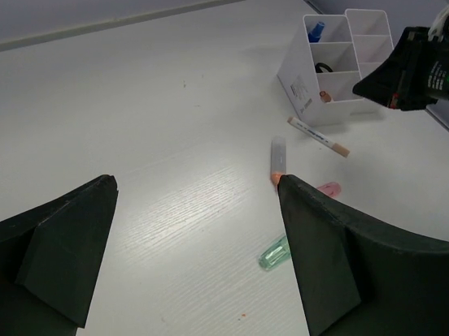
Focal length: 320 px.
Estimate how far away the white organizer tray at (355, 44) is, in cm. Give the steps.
Physical span ≈ 19.7 cm
Opposite edges: (328, 14), (344, 121)
Apparent span = √((344 - 328)² + (121 - 14)²) = 108 px
Distance = focal length × physical span / apparent span = 320 × 19.7 / 108 = 58.4 cm
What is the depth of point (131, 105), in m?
0.53
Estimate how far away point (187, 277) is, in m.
0.40
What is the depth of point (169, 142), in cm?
50.9
